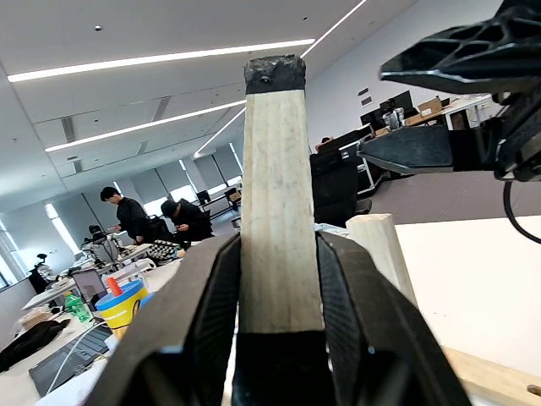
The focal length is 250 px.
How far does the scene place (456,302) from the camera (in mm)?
391

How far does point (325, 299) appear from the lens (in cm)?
8.3

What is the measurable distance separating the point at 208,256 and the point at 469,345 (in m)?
0.386

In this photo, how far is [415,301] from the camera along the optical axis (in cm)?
20.3

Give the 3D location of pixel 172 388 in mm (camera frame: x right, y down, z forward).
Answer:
(-22, 35, 54)

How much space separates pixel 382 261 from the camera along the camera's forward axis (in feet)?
0.671

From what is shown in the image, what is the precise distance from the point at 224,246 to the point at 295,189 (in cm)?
3.7

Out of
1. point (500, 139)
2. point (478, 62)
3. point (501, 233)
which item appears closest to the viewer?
point (478, 62)

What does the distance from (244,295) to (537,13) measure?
0.166 m

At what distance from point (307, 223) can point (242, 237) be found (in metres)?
0.025

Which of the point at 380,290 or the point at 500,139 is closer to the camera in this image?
the point at 380,290

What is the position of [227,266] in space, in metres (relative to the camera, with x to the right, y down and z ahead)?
(-0.015, 0.014, 0.079)

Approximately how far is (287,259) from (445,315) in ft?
1.302

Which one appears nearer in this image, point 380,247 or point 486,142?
point 486,142

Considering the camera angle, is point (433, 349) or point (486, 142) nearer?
point (433, 349)

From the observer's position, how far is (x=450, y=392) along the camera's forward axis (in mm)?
44

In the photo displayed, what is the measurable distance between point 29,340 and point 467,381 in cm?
147.5

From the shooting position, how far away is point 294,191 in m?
0.100

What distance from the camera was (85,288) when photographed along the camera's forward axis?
0.962m

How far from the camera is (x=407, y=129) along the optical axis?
0.510 ft

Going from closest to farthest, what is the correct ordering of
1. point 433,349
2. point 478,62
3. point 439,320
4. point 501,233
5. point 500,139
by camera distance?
1. point 433,349
2. point 478,62
3. point 500,139
4. point 439,320
5. point 501,233

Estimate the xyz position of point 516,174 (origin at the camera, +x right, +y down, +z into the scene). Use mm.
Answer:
(118, -23, 124)

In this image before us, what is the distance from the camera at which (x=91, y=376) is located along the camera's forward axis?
0.451 meters
